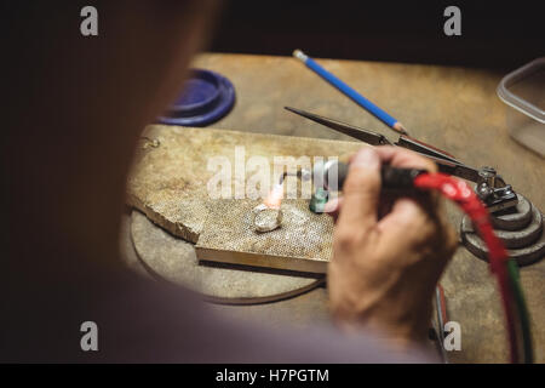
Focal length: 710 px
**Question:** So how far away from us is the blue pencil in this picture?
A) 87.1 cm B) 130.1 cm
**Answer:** A)

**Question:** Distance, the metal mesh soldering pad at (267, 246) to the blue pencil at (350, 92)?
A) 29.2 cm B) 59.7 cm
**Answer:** A)

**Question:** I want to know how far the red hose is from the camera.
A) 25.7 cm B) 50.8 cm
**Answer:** B)

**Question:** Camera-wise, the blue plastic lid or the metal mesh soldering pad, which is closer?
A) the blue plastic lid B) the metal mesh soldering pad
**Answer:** B)

